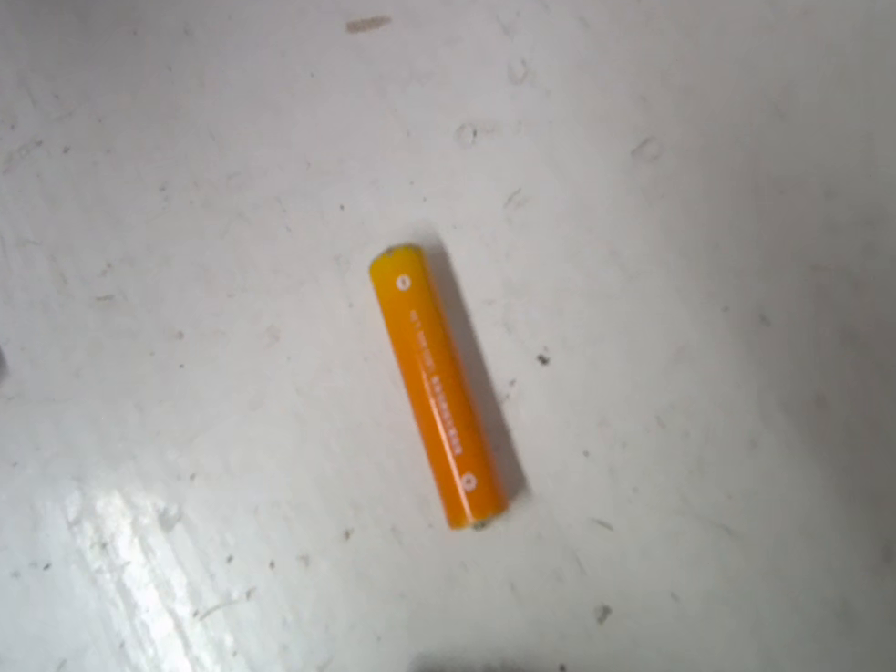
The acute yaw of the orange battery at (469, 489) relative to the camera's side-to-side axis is 71 degrees.
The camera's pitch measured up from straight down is 11 degrees.
